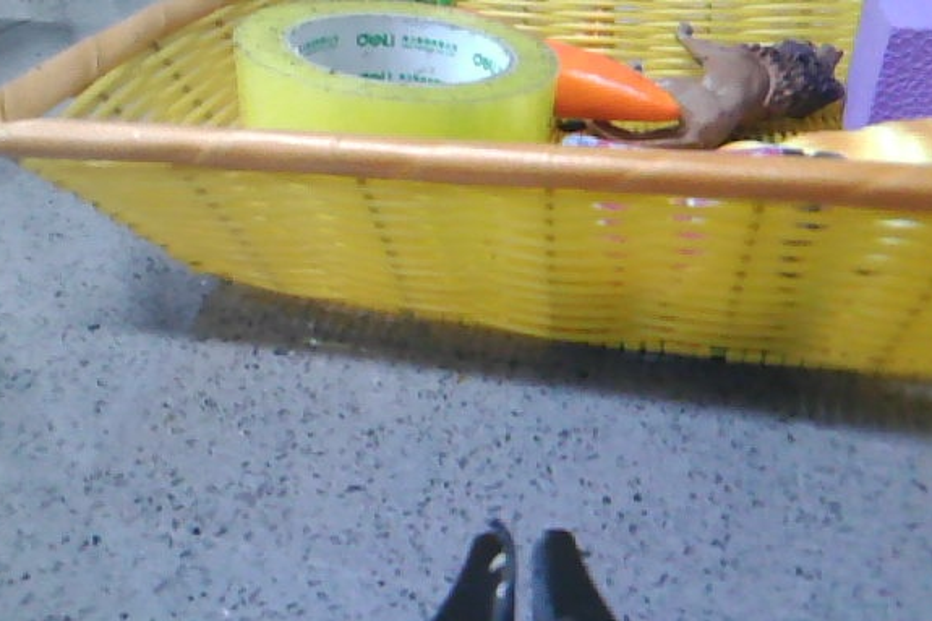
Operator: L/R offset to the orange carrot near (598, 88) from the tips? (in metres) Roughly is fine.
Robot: Roughly 0.04 metres to the right for the orange carrot near (598, 88).
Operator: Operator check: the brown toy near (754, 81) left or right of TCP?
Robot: I'm going with right.
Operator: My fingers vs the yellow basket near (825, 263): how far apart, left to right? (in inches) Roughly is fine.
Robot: It comes to 3 inches to the right.
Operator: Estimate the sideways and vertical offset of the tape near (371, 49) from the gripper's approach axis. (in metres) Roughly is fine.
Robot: The sideways and vertical offset from the gripper's axis to the tape near (371, 49) is 0.05 metres to the left and 0.08 metres up.
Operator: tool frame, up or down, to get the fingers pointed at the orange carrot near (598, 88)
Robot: In the gripper's own frame, the vertical direction toward the orange carrot near (598, 88) is up.
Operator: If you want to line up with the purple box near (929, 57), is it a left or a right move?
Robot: The purple box near (929, 57)? right.
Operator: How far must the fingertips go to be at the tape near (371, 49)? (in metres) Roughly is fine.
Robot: I estimate 0.26 metres.
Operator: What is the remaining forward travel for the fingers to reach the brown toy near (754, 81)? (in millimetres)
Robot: About 269 millimetres along the axis.
